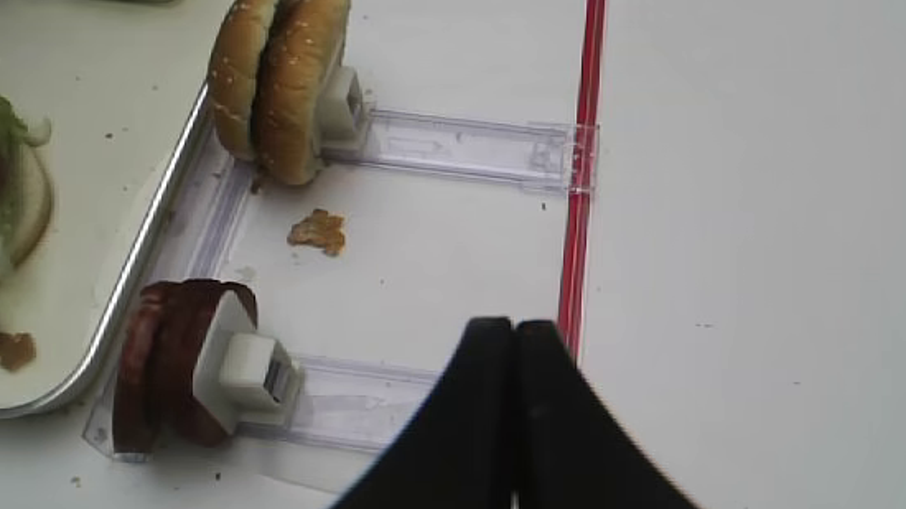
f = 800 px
Let me know whether the crumb exceeds 4 centimetres in width. Answer yes or no. -> No.
Need depth of the red strip from the camera. A rough figure will do. -> 34 centimetres.
